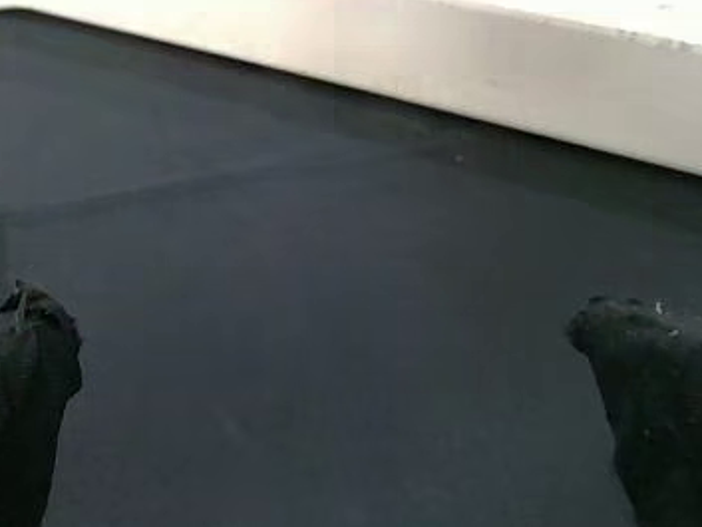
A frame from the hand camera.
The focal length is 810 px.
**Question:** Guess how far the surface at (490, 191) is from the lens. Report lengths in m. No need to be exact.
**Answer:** Around 0.25 meters.

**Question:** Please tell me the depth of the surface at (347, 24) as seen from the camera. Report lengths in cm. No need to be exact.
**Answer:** Around 26 centimeters.

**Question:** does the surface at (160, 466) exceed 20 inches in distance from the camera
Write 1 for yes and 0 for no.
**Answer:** 0

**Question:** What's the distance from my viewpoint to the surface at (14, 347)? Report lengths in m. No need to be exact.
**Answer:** Around 0.08 meters.

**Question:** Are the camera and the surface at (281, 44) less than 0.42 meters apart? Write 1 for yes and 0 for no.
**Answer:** 1

